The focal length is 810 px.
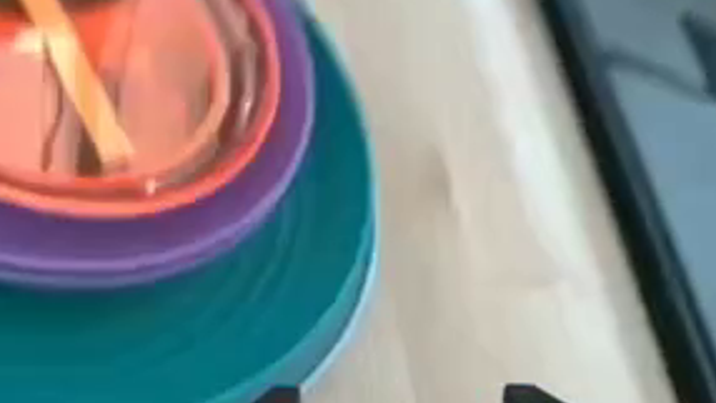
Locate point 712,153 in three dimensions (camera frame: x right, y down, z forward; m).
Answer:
(1.099, -0.141, 2.607)

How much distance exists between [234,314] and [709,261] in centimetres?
220.6

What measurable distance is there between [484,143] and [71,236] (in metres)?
0.255

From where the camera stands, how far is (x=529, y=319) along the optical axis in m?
0.371

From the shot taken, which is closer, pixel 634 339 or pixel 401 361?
pixel 401 361

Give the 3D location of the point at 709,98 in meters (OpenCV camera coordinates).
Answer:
(1.178, -0.337, 2.831)

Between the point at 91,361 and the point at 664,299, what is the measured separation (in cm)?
30.4

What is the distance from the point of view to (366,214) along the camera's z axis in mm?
293

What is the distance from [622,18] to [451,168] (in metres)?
2.638

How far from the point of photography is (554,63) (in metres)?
0.515

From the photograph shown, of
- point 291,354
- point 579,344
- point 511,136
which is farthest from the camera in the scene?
point 511,136

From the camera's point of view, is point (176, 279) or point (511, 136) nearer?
point (176, 279)

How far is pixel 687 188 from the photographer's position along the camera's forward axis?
7.824 ft

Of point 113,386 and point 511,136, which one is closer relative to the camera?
point 113,386

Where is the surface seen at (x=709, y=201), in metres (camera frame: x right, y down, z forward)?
(1.017, 0.006, 2.416)

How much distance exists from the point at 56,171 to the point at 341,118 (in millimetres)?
116

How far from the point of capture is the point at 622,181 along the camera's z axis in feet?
1.501

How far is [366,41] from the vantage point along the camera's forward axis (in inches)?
16.79

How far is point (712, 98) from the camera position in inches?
111.92

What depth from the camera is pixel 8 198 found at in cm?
22.3

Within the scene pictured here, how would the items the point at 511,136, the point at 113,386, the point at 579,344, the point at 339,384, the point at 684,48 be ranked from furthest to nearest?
the point at 684,48
the point at 511,136
the point at 579,344
the point at 339,384
the point at 113,386

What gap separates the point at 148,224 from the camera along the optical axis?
0.800ft

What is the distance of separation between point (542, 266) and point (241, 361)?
20.4 cm
